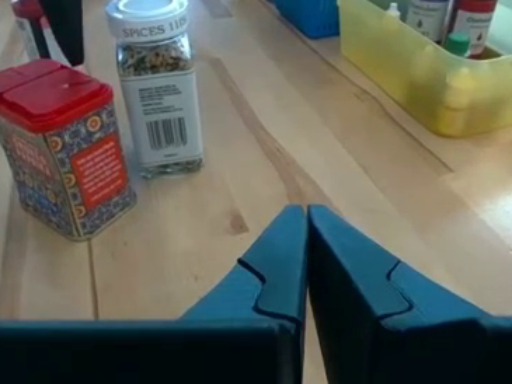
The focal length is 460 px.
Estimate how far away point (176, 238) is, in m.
0.258
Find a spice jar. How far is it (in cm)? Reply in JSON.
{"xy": [147, 14], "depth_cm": 23.9}
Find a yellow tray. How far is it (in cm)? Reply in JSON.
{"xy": [467, 97], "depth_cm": 30.9}
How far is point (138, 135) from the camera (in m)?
0.278
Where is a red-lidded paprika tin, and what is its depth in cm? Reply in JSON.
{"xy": [46, 104], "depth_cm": 21.6}
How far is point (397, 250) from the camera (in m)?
0.252
